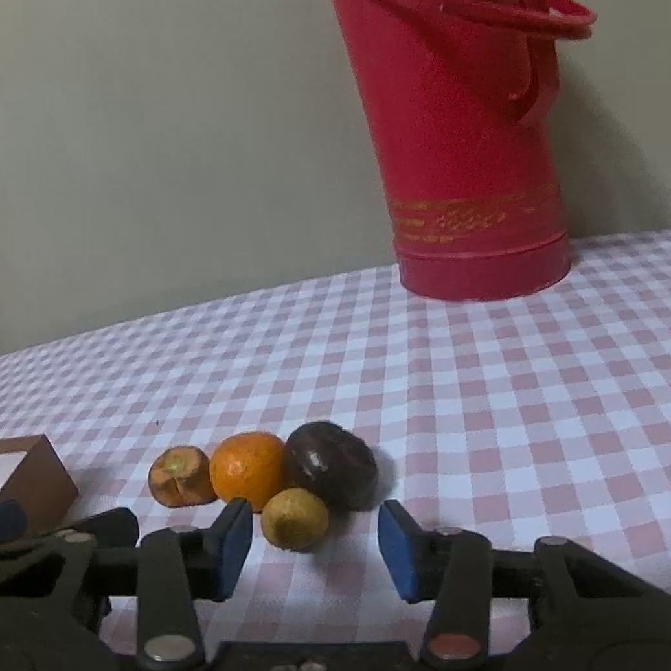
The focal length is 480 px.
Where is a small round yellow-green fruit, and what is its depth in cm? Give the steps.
Position in the image: (295, 517)
Opposite edges: (295, 488), (295, 551)
Size in the image = 551 - 488 = 63 px
Actual size ≈ 2.5 cm
Distance from the camera = focal length · actual size / size in the image = 480 · 2.5 / 63 = 19.0 cm
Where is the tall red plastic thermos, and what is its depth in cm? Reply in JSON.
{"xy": [462, 149], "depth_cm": 28.6}
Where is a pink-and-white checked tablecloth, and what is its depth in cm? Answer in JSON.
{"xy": [585, 409], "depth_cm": 21.2}
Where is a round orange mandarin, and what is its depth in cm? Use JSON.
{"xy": [247, 474], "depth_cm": 20.3}
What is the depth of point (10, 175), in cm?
49.5
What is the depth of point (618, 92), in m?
0.333
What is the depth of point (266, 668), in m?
0.054
